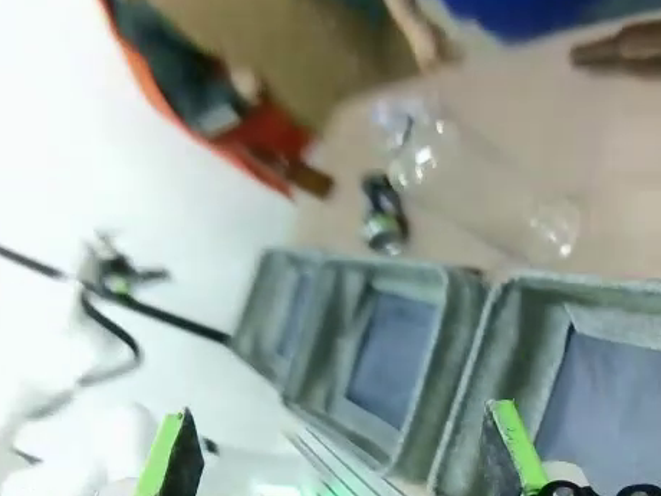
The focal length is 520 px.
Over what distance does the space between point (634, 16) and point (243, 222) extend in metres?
1.13

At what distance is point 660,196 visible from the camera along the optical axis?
1.352 feet

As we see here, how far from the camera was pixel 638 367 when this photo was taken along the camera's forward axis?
1.199 feet

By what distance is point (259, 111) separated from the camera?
138.8 centimetres

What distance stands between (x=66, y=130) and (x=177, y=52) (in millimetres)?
357

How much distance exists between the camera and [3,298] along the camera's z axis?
131.6cm

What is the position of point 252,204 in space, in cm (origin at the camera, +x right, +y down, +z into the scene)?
(-21.6, -12.0, 143.6)

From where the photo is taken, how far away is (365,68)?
125.3 cm

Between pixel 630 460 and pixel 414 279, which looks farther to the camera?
pixel 414 279

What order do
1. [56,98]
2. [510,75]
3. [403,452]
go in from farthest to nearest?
[56,98] > [510,75] > [403,452]

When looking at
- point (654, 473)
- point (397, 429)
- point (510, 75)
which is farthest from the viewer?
point (510, 75)

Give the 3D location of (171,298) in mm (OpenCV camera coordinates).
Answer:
(-445, 139, 1417)

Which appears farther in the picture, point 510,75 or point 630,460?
point 510,75

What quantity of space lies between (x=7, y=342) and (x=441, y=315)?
1.43m

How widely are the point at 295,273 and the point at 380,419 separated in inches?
18.18

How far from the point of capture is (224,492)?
0.93 meters

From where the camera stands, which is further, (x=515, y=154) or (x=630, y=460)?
(x=515, y=154)

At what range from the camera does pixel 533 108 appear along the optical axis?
611 millimetres

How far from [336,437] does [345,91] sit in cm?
94.6

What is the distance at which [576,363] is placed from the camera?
0.42 metres

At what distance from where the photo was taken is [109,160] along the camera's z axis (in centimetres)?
129.3

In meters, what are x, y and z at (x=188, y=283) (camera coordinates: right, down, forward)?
(-0.395, 0.099, 1.425)

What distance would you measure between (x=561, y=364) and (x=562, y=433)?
0.208 ft
